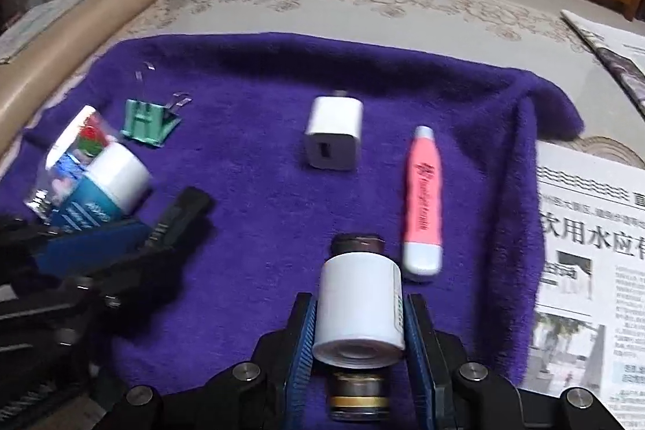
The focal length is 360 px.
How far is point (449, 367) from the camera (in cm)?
8.0
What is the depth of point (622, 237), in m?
0.164
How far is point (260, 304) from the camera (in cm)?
14.9
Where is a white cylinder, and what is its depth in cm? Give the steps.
Position in the image: (360, 303)
Edge pixels: (317, 310), (402, 310)
Apparent size = 402 − 317 = 85 px
True size ≈ 2.6 cm
Distance = focal length × true size ÷ apparent size = 360 × 2.6 ÷ 85 = 11.0 cm
